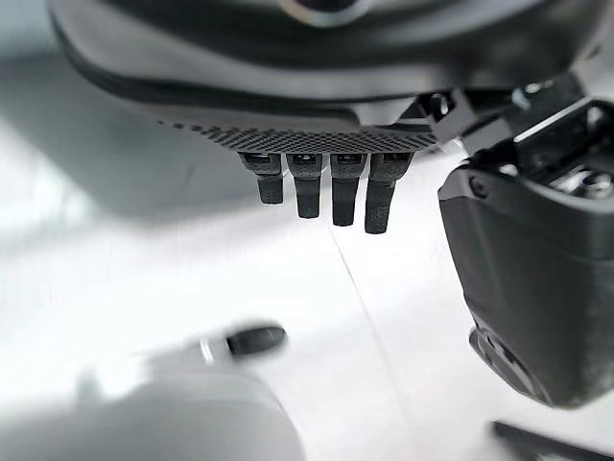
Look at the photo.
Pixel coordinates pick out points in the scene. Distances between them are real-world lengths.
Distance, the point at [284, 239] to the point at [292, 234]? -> 2.0 cm
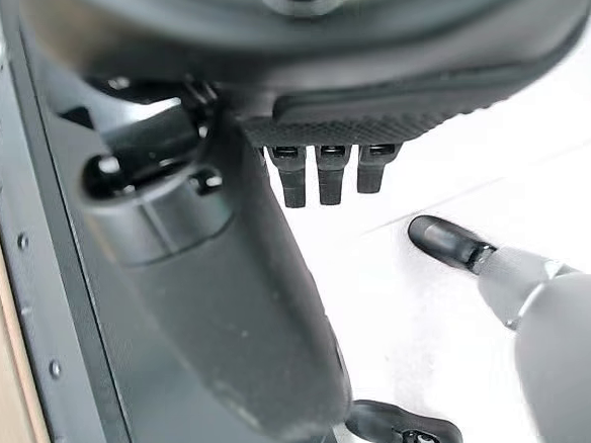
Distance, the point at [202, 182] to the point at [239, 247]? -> 1.5 cm
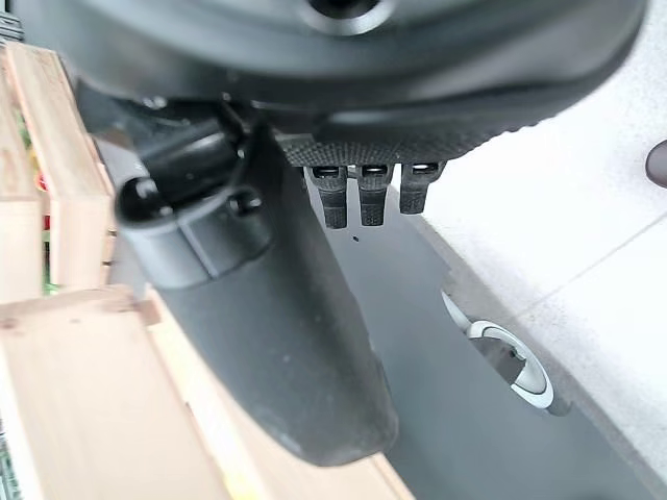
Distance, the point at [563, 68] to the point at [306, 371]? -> 6.8 cm
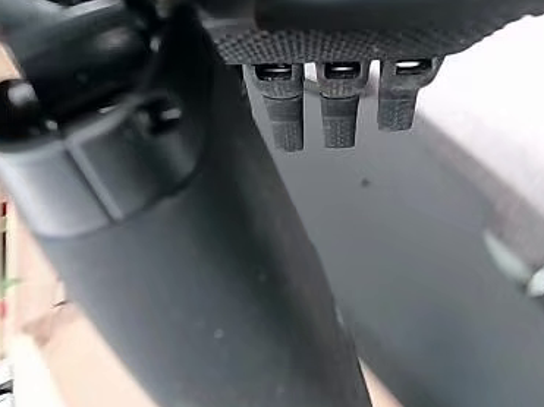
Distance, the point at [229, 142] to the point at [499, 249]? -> 47.6 cm
